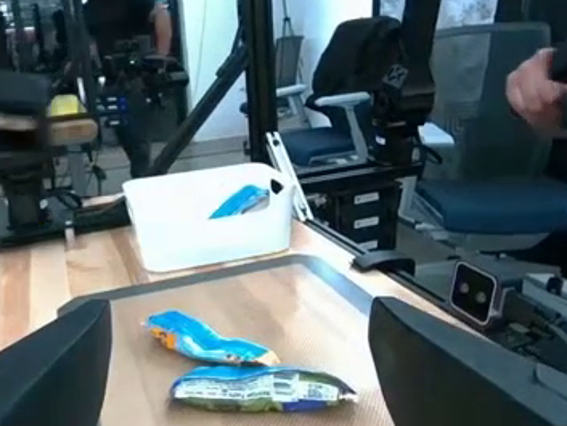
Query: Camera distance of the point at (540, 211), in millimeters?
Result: about 1696 mm
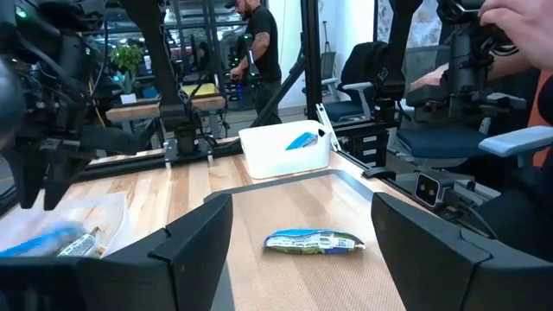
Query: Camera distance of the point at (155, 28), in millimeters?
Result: about 576 mm
